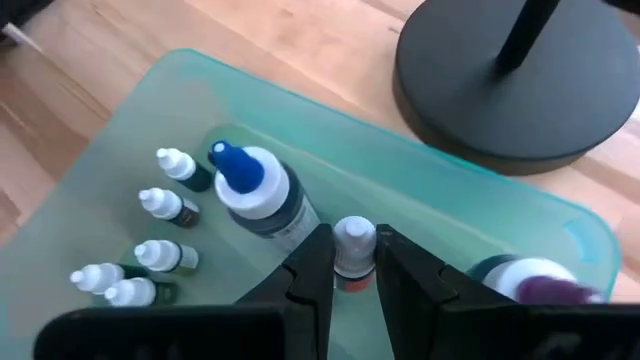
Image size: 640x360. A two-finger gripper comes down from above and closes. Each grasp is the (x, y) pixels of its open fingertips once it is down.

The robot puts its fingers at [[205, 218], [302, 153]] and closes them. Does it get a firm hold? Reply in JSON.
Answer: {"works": true}

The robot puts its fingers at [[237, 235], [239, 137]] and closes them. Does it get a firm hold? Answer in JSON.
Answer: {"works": true}

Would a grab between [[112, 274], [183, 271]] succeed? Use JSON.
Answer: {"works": false, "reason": "blocked"}

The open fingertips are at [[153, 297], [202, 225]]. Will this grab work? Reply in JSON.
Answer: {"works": false, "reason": "blocked"}

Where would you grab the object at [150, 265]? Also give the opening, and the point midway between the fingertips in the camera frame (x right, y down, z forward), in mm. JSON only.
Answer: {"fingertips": [[144, 235], [210, 281]], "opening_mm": 56, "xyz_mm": [-92, 47, 200]}

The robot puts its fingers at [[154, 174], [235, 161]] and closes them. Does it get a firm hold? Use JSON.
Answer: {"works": true}

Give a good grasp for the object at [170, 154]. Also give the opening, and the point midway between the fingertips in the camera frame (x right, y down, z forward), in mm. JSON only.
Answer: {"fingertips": [[155, 169], [236, 171]], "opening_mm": 60, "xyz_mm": [-90, -8, 224]}

